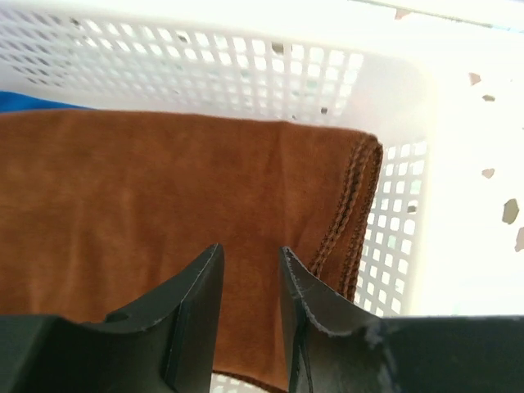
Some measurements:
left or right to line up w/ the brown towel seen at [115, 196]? left
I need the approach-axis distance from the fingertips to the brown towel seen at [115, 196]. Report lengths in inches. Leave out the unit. 2.6
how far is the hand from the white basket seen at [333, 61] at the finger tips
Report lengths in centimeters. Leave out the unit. 10.9
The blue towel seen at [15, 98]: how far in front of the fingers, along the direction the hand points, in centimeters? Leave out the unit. 12.8
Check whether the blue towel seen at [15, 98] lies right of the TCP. no
